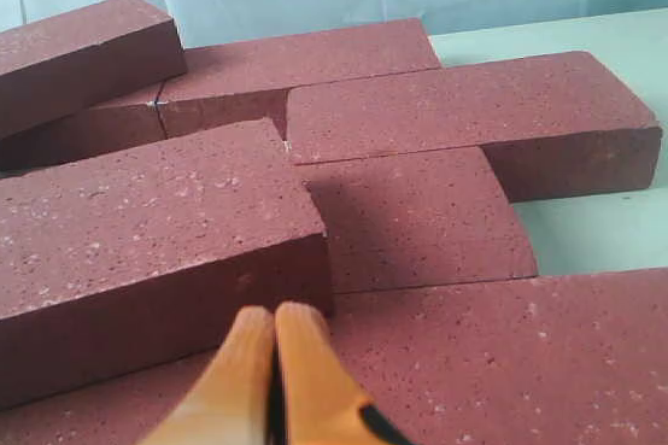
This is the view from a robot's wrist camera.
is the bricks at (415,218) on the gripper's right side
A) Yes
B) No
A
How far are you from the tilted brick at (103,255)? Measure from the fingertips.
A) 6.4 inches
B) 3.3 inches
C) 1.7 inches
A
How far ahead, along the approach direction, is the bricks at (415,218) from the gripper fingers?
A) 3.4 inches
B) 5.2 inches
C) 2.2 inches
D) 8.0 inches
D
